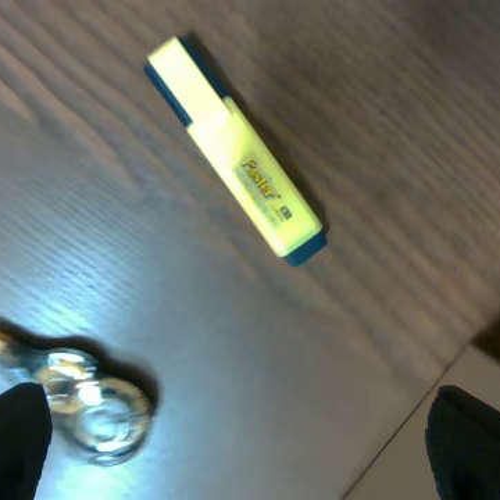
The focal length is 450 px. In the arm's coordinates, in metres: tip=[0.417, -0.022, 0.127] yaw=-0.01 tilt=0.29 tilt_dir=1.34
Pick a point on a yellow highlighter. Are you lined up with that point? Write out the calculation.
Yellow highlighter: pixel (193, 90)
Where the gripper would land: (216, 271)
Error right in the picture ≈ -0.010 m
Error up in the picture ≈ 0.084 m
Picture right, in the arm's axes = (cos(yaw), sin(yaw)) = (cos(-0.01), sin(-0.01)) = (1.000, -0.010)
Picture up, in the arm's axes = (-sin(yaw), cos(yaw)) = (0.010, 1.000)
Move = error right × picture right + error up × picture up = -0.010 × (1.000, -0.010) + 0.084 × (0.010, 1.000) = (-0.009, 0.084) m
Target = tip + move = (0.417, -0.022) + (-0.009, 0.084) = (0.408, 0.062) m
Distance to move = √((-0.009)² + 0.084²) = 0.084 m
Lined up (within 0.02 m)? 0.084 ≥ 0.02, so no
